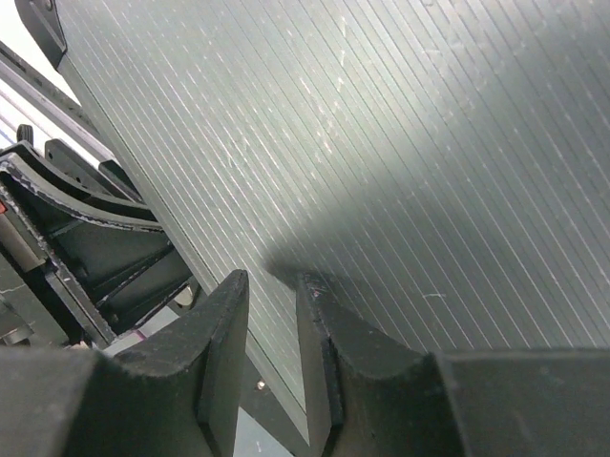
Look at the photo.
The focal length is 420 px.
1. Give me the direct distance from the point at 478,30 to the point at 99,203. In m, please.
0.199 metres.
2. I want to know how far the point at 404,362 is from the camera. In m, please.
0.072 metres.
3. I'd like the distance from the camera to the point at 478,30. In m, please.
0.090 metres.
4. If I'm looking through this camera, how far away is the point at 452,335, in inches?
4.9 inches.
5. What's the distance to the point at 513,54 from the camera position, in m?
0.089 metres.
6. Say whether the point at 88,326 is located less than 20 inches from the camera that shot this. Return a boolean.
True
